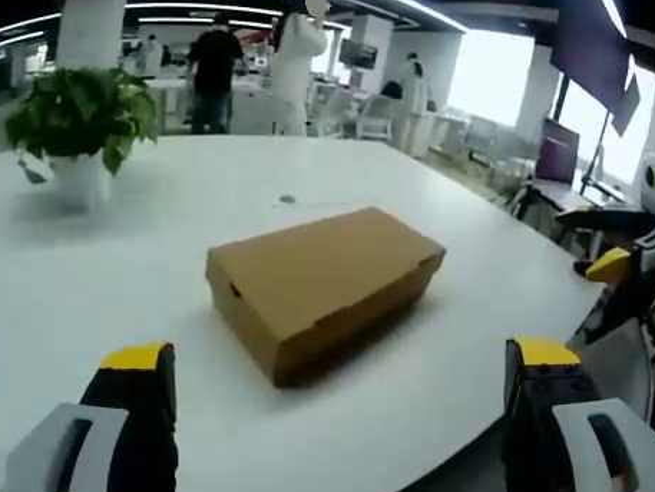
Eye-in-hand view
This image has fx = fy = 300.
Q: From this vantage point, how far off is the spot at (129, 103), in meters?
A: 0.476 m.
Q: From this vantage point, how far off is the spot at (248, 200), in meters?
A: 0.665 m.
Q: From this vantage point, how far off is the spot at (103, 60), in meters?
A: 3.267 m.
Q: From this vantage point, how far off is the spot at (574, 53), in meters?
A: 0.554 m.
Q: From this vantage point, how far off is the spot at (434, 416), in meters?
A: 0.291 m.
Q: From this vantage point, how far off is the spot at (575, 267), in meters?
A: 0.622 m.
